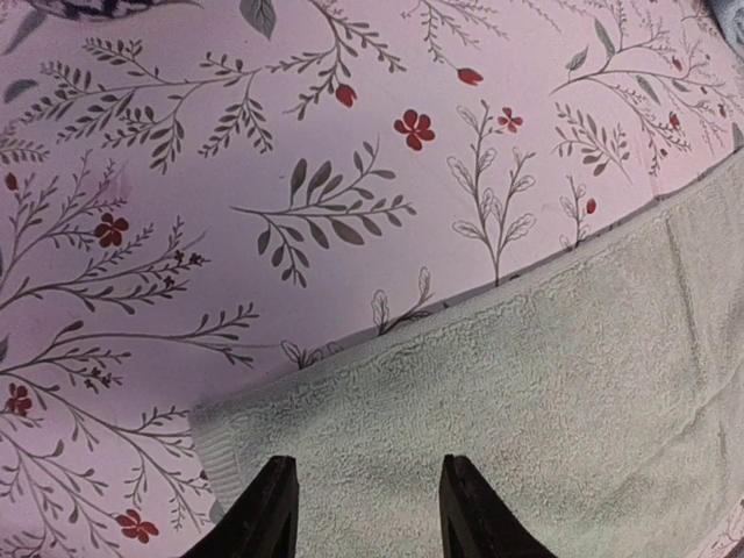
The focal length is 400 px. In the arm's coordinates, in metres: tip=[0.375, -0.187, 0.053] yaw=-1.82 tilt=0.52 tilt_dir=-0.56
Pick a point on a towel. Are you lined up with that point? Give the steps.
Towel: pixel (585, 380)
Where the gripper would land: (347, 416)
Offset right in the picture ≈ 0.109 m
Offset up in the picture ≈ 0.004 m
Picture right, in the arm's axes = (cos(yaw), sin(yaw)) = (cos(-1.82), sin(-1.82)) = (-0.247, -0.969)
Picture up, in the arm's axes = (-sin(yaw), cos(yaw)) = (0.969, -0.247)
Move = offset right × picture right + offset up × picture up = 0.109 × (-0.247, -0.969) + 0.004 × (0.969, -0.247) = (-0.023, -0.107) m
Target = tip + move = (0.375, -0.187) + (-0.023, -0.107) = (0.352, -0.294) m
Length of the move = √((-0.023)² + (-0.107)²) = 0.109 m
Lined up (within 0.02 m)? 0.109 ≥ 0.02, so no
